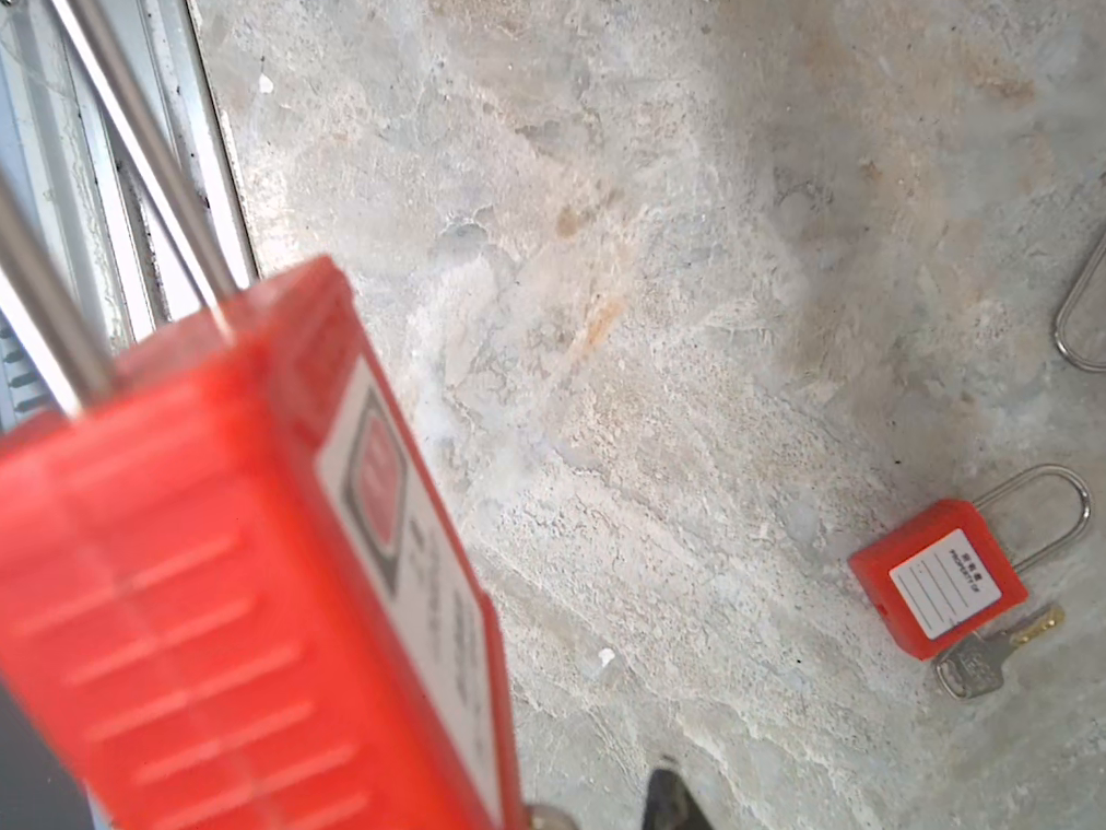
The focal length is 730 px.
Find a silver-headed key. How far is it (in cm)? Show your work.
Location: (972, 665)
Opposite edges: (943, 686), (1064, 617)
Size in pixels = √((1064 − 943)² + (686 − 617)²) = 139 px
Real size ≈ 5.2 cm
Distance from the camera = focal length × real size / size in pixels = 730 × 5.2 / 139 = 27.3 cm
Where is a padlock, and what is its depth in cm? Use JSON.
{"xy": [936, 574], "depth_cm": 27.3}
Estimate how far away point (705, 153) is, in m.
0.309
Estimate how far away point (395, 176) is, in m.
0.324
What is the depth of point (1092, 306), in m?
0.290
